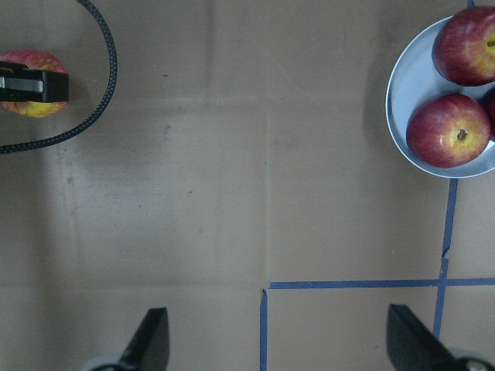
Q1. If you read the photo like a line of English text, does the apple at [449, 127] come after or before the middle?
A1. after

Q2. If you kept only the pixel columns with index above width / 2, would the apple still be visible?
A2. yes

